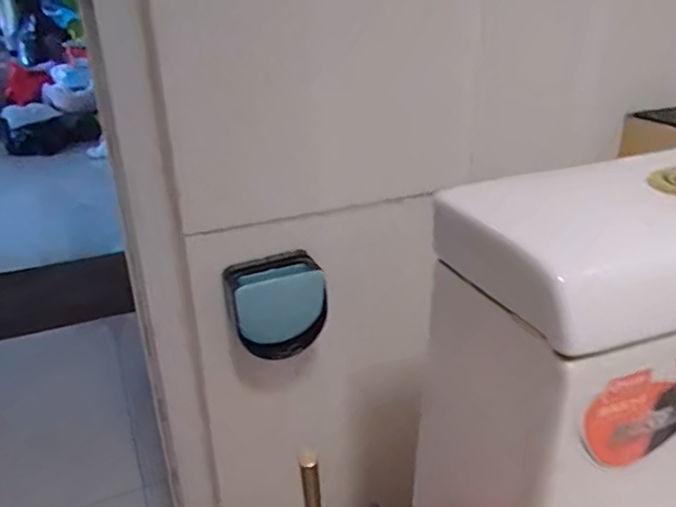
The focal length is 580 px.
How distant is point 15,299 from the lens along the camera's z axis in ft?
4.583

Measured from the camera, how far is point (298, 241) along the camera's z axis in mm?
548

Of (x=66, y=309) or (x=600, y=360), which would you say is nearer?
(x=600, y=360)

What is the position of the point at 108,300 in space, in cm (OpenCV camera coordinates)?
(-58.5, 11.9, 148.9)

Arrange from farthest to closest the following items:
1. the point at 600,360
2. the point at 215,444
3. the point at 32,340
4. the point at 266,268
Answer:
the point at 32,340 > the point at 215,444 > the point at 266,268 > the point at 600,360

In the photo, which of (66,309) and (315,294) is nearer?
(315,294)

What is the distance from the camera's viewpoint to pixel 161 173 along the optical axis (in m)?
0.516

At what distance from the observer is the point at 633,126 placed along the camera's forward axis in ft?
2.117

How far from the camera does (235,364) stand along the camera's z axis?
1.901 feet

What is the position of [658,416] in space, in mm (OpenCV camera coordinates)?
(183, 93, 333)

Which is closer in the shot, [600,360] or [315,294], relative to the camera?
[600,360]

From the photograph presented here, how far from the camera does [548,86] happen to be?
615 millimetres

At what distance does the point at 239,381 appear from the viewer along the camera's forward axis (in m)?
0.593

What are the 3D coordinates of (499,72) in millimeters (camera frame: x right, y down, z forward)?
(161, -180, 581)

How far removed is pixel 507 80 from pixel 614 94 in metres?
0.148

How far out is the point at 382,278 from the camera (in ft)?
1.984

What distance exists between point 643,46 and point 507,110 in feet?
0.574

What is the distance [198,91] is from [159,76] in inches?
1.30

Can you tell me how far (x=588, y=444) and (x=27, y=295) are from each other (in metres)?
1.404

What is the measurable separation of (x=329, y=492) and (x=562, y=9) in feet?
1.871

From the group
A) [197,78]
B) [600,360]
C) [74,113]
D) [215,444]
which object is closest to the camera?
[600,360]

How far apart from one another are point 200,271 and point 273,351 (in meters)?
0.100

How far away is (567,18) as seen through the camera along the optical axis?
0.591 metres
